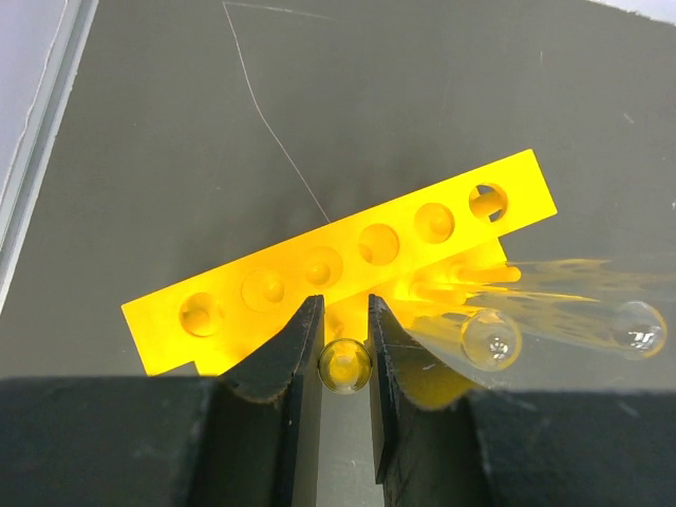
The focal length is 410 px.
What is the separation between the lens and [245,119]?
1.007ft

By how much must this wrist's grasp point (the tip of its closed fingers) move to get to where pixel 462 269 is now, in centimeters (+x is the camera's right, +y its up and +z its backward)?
(8.2, 0.8, -13.9)

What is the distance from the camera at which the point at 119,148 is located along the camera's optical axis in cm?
29.7

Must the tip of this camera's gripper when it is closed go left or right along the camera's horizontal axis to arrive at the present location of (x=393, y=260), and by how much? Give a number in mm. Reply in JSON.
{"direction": "right", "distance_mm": 25}

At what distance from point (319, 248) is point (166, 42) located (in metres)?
0.220

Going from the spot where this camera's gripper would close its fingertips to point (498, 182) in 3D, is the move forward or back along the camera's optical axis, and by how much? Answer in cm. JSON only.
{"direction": "forward", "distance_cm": 7.3}

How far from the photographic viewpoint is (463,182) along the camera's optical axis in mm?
221

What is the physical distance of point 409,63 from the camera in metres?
0.322

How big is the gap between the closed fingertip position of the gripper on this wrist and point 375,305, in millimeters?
20

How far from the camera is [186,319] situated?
207 millimetres

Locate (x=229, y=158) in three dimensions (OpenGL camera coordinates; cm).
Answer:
(-8.4, 7.0, -30.3)

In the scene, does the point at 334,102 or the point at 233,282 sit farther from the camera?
the point at 334,102

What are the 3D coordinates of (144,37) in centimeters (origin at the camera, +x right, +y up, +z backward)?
(-15.0, 16.3, -30.7)

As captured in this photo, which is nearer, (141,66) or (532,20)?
(141,66)

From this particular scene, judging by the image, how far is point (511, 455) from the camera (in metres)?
0.030

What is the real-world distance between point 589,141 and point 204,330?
1.055ft

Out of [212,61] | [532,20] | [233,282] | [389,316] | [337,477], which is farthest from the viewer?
[532,20]

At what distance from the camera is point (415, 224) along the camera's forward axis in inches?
8.63

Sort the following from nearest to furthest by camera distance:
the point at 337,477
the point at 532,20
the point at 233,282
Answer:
the point at 233,282 < the point at 337,477 < the point at 532,20

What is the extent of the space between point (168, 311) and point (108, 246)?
12.4 centimetres

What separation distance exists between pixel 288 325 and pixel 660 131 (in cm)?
37.3

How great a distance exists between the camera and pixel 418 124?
0.318 meters

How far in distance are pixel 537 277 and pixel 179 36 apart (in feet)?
1.075

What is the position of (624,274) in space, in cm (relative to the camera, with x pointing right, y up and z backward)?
(22.0, -1.6, -32.0)

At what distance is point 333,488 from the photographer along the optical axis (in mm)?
287

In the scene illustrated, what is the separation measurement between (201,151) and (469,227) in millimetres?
200

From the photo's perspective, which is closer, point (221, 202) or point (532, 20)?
point (221, 202)
